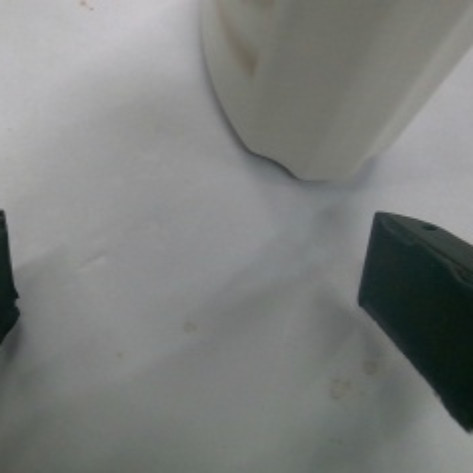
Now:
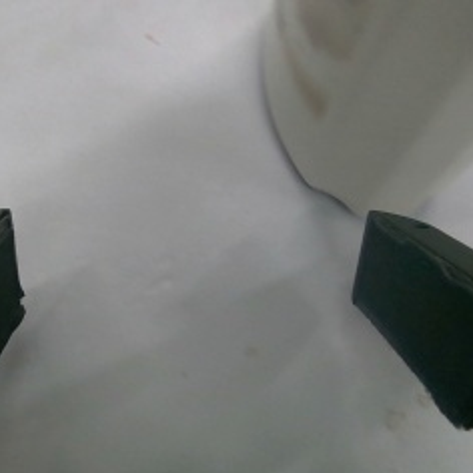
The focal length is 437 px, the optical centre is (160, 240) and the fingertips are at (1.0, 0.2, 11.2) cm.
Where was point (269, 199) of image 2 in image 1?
[212, 167]
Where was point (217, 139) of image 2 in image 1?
[155, 106]
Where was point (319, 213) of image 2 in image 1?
[265, 180]
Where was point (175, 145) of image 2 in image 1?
[112, 114]
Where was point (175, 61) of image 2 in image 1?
[110, 27]
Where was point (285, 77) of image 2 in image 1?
[219, 34]
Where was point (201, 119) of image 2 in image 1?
[138, 87]
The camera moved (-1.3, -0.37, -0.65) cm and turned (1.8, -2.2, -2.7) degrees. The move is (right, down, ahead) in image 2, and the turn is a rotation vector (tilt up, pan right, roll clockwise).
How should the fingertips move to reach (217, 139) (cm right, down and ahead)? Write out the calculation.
In image 1: (155, 106)
Lens distortion: small
With the camera's turn undone = (155, 106) rotated by (-1.8, 2.2, 2.7) degrees = (178, 121)
Parallax in x = 178 − 217 = -39 px
Pixels from centre = 178 − 160 = 18 px
Depth = (focal length × move right − pixels from centre × move ahead) ÷ parallax = (437 × (-1.3) − 18 × (-0.65)) ÷ (-39) = (-568.1 − (-11.7)) ÷ (-39) = -556.4 ÷ (-39) = 14.3 cm
Right of the camera = (x − centre x) × depth ÷ focal length = (217 − 160) × 14.3 ÷ 437 = 1.9 cm
Down from the camera = (y − centre y) × depth ÷ focal length = (139 − 240) × 14.3 ÷ 437 = -3.3 cm
From the fingertips = (right, down, depth) − fingertips = (1.9, -3.3, 14.3) − (1.0, 0.2, 11.2) = (0.9, -3.5, 3.1) cm
Would closing now pinch that exact spot? no
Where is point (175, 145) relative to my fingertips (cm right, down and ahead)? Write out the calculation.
In image 1: (112, 114)
Lens distortion: small
With the camera's turn undone = (112, 114) rotated by (-1.8, 2.2, 2.7) degrees = (135, 127)
Parallax in x = 135 − 175 = -40 px
Pixels from centre = 135 − 160 = -25 px
Depth = (focal length × move right − pixels from centre × move ahead) ÷ parallax = (437 × (-1.3) − (-25) × (-0.65)) ÷ (-40) = (-568.1 − 16.25) ÷ (-40) = -584.35 ÷ (-40) = 14.6 cm
Right of the camera = (x − centre x) × depth ÷ focal length = (175 − 160) × 14.6 ÷ 437 = 0.5 cm
Down from the camera = (y − centre y) × depth ÷ focal length = (145 − 240) × 14.6 ÷ 437 = -3.2 cm
From the fingertips = (right, down, depth) − fingertips = (0.5, -3.2, 14.6) − (1.0, 0.2, 11.2) = (-0.5, -3.4, 3.4) cm
Would closing now pinch that exact spot? no
